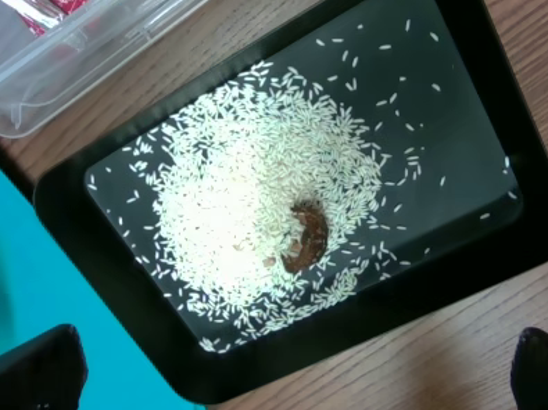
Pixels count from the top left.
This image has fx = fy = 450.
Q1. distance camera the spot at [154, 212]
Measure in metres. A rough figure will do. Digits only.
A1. 0.31

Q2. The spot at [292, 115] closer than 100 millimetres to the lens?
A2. no

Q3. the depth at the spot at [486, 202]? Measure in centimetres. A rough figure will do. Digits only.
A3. 28

